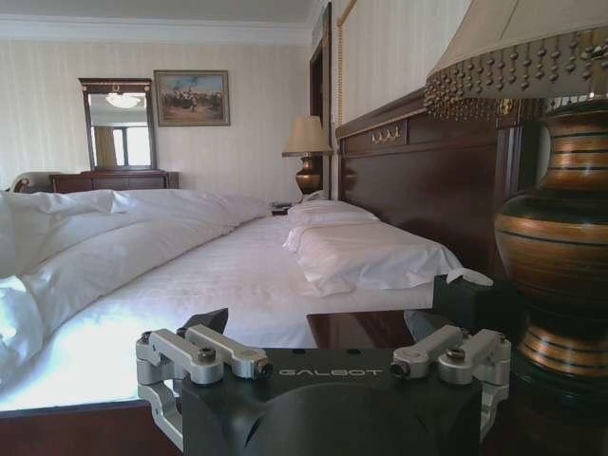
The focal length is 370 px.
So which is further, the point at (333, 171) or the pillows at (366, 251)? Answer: My answer is the point at (333, 171).
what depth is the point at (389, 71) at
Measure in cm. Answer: 174.6 cm from the camera.
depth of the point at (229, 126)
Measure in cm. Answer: It's roughly 418.7 cm from the lens.
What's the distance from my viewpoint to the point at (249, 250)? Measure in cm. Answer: 153.8 cm from the camera.
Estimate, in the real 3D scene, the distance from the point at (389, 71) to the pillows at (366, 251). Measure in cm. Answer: 111.7 cm
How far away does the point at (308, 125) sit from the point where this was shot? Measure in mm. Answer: The point at (308, 125) sits about 2963 mm away.
